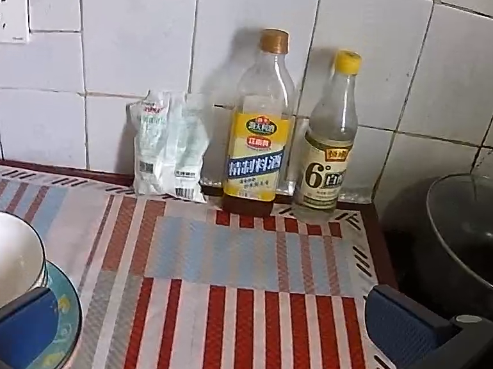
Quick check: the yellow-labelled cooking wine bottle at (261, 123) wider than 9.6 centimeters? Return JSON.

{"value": false}

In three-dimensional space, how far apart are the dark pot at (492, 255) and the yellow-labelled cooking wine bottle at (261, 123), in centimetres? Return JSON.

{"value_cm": 32.9}

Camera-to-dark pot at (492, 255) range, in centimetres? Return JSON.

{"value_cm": 49.2}

